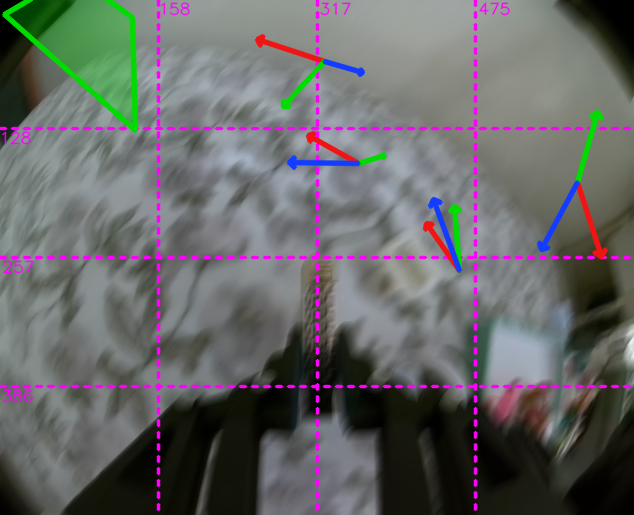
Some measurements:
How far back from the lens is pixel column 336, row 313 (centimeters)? 18 cm
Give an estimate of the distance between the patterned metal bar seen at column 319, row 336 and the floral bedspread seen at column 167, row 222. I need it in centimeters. 15 cm
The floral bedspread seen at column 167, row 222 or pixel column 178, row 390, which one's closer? Pixel column 178, row 390
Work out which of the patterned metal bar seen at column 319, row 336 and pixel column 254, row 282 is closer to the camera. The patterned metal bar seen at column 319, row 336
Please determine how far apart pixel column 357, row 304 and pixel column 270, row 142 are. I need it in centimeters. 18 cm
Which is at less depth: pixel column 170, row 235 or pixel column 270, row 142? Pixel column 170, row 235
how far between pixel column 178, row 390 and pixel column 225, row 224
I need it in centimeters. 13 cm
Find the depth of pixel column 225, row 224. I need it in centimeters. 18 cm
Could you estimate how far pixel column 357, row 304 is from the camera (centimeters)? 19 cm
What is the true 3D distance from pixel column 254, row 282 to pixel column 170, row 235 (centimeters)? 8 cm
